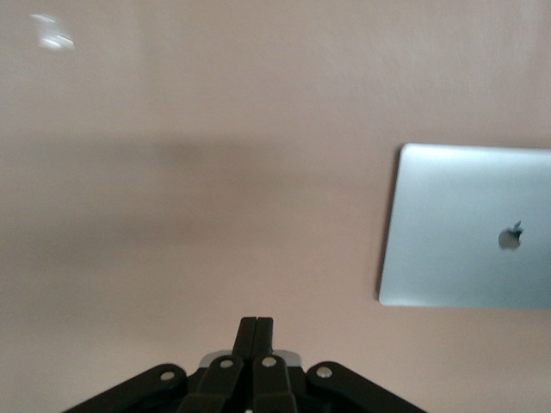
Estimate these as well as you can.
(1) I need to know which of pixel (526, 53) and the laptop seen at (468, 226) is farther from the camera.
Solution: laptop seen at (468, 226)
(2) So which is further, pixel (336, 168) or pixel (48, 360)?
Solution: pixel (48, 360)
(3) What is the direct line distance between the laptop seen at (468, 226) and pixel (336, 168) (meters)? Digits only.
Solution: 0.183
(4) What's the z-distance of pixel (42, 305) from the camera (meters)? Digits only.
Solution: 0.451
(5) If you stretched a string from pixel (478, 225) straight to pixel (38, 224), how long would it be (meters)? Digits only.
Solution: 0.549
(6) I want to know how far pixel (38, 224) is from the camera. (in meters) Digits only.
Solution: 0.414
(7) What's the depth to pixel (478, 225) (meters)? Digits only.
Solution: 0.411
